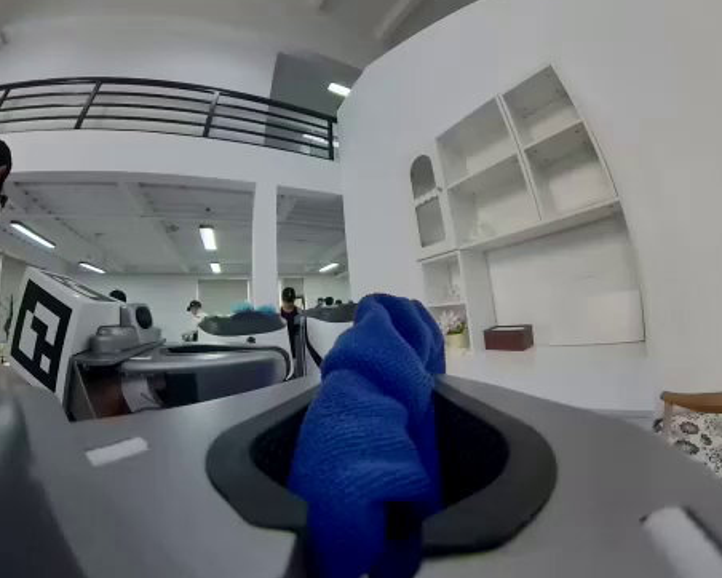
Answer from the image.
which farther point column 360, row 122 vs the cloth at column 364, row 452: Point column 360, row 122
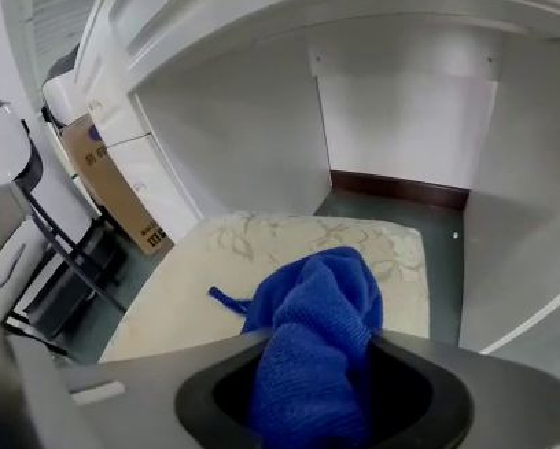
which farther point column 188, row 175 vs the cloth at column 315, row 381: Point column 188, row 175
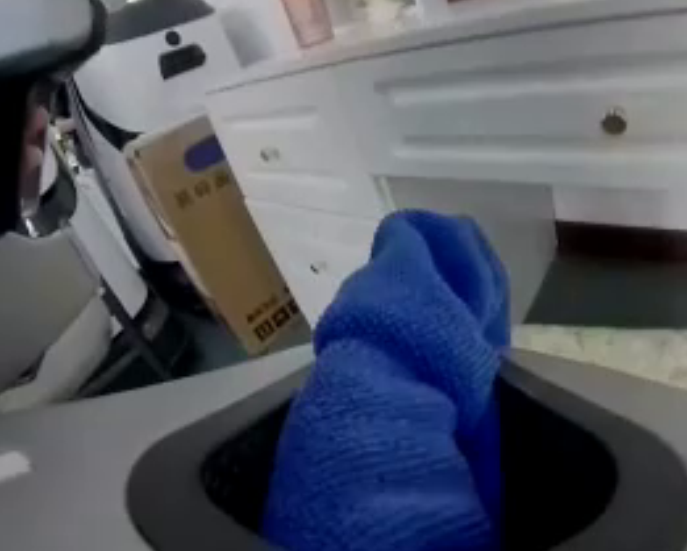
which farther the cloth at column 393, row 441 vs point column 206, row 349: Point column 206, row 349
